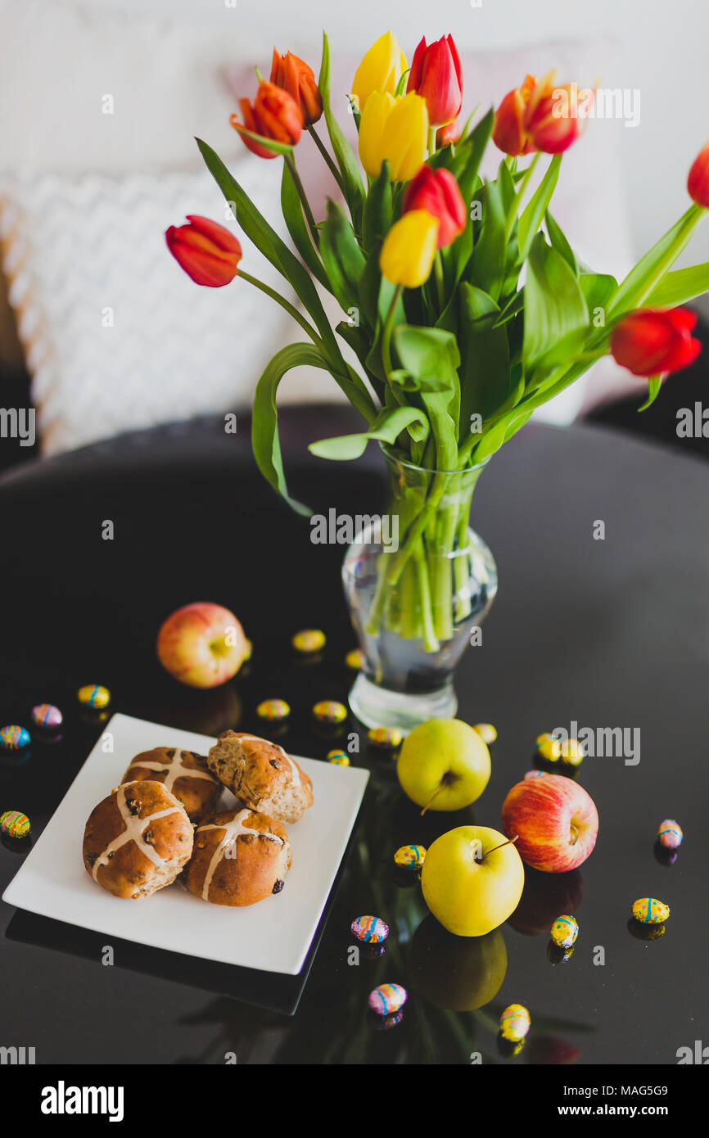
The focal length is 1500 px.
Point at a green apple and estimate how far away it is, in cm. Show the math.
Location: (472, 880)
Edge pixels: (466, 936), (478, 826)
Size in pixels = sqrt((478 - 466)**2 + (936 - 826)**2) = 111 px
Real size ~ 7.1 cm
Depth = focal length * real size / size in pixels = 1500 * 7.1 / 111 = 95.9 cm
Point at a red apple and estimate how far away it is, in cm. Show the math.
Location: (551, 823)
Edge pixels: (517, 783), (583, 861)
Size in pixels = sqrt((583 - 517)**2 + (861 - 783)**2) = 102 px
Real size ~ 7.0 cm
Depth = focal length * real size / size in pixels = 1500 * 7.0 / 102 = 102.9 cm
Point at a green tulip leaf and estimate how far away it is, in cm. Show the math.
Location: (340, 142)
Edge pixels: (322, 34), (359, 228)
Size in pixels = sqrt((359 - 322)**2 + (228 - 34)**2) = 197 px
Real size ~ 12.3 cm
Depth = focal length * real size / size in pixels = 1500 * 12.3 / 197 = 93.7 cm
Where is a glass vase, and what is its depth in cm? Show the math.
Location: (416, 595)
Edge pixels: (399, 729), (434, 470)
Size in pixels = sqrt((434 - 399)**2 + (729 - 470)**2) = 261 px
Real size ~ 18.7 cm
Depth = focal length * real size / size in pixels = 1500 * 18.7 / 261 = 107.5 cm
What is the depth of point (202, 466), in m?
1.38
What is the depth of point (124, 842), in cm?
95.6
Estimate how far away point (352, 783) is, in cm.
106.3
